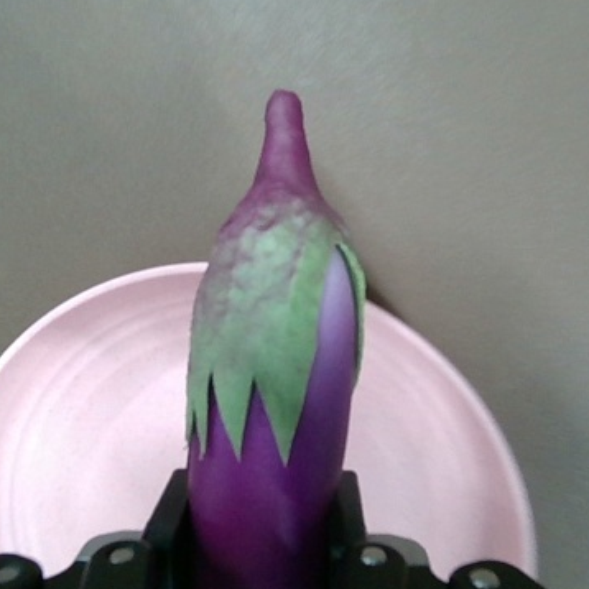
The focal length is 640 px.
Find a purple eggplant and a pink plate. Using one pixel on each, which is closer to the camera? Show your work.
Purple eggplant: at (277, 318), depth ≈ 11.0 cm
Pink plate: at (69, 441), depth ≈ 22.9 cm
Depths: 11.0 < 22.9
Answer: purple eggplant
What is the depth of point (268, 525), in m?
0.117
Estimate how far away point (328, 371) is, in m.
0.114
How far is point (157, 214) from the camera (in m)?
0.224
